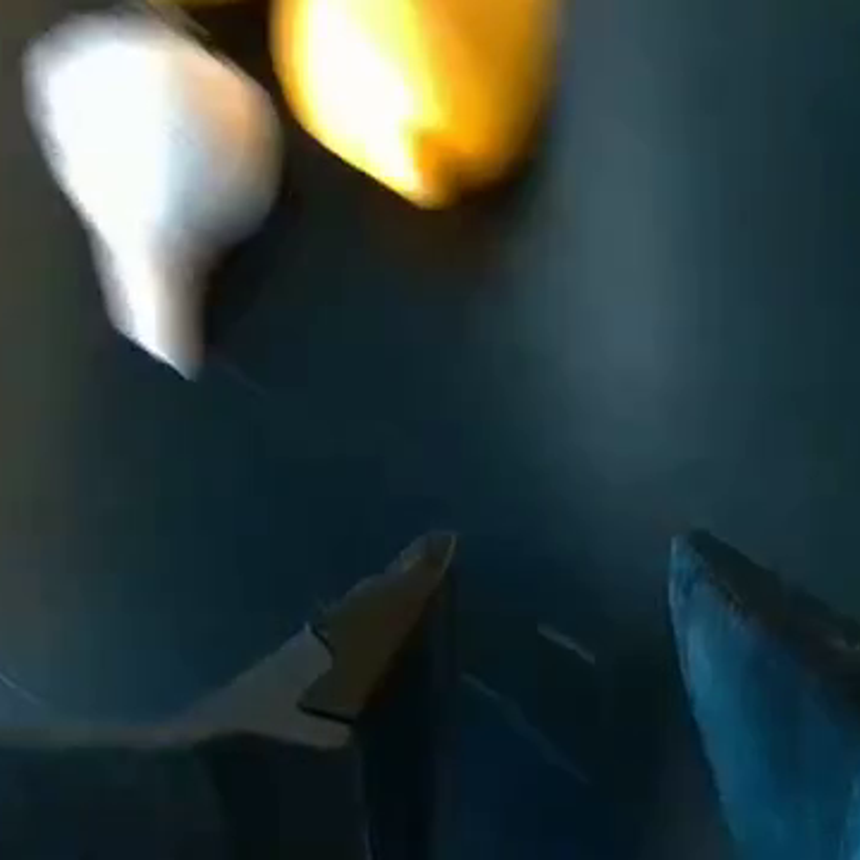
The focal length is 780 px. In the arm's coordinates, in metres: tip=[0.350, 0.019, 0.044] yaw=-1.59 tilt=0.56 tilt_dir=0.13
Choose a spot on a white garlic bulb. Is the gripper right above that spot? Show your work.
White garlic bulb: at (156, 123)
Where the gripper would land: (578, 579)
Error right in the picture ≈ -0.082 m
Error up in the picture ≈ 0.089 m
Picture right, in the arm's axes = (cos(yaw), sin(yaw)) = (cos(-1.59), sin(-1.59)) = (-0.019, -1.000)
Picture up, in the arm's axes = (-sin(yaw), cos(yaw)) = (1.000, -0.019)
Move = error right * picture right + error up * picture up = -0.082 * (-0.019, -1.000) + 0.089 * (1.000, -0.019) = (0.091, 0.080) m
Goal = tip + move = (0.350, 0.019) + (0.091, 0.080) = (0.441, 0.099) m
Distance to move = sqrt(0.091^2 + 0.080^2) = 0.121 m
Lined up (within 0.02 m)? 0.121 >= 0.02, so no
